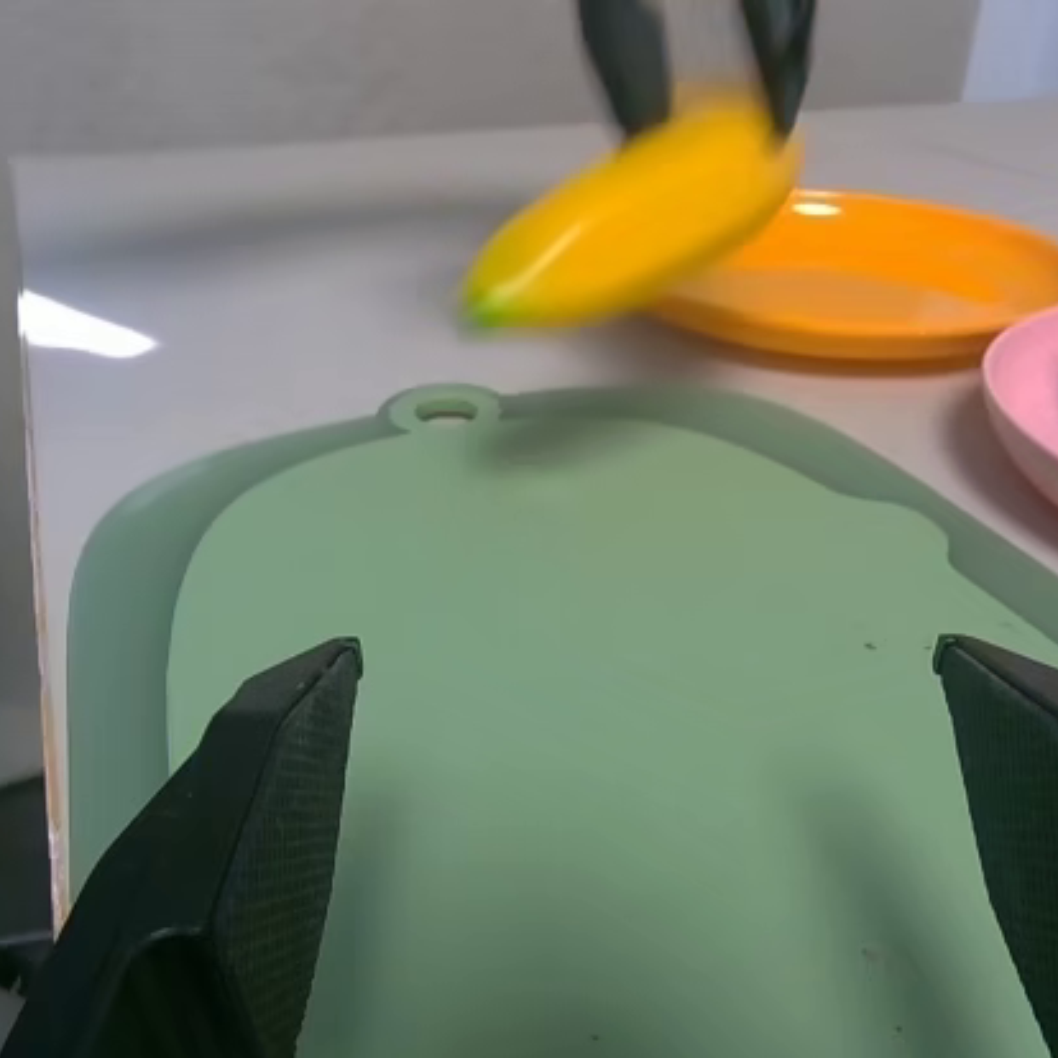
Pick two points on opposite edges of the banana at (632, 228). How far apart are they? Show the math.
Actual size ≈ 3.6 cm
Edge pixels: (591, 167), (671, 286)
Apparent size = √((671 - 591)² + (286 - 167)²) = 143 px
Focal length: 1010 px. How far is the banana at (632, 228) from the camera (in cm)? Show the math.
Distance from the camera = focal length · actual size / apparent size = 1010 · 3.6 / 143 = 25.4 cm
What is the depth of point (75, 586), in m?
0.231
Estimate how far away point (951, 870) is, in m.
0.158
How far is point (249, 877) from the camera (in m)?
0.089
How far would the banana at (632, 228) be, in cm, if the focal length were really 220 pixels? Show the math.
Distance from the camera = focal length · actual size / apparent size = 220 · 3.6 / 143 = 5.5 cm
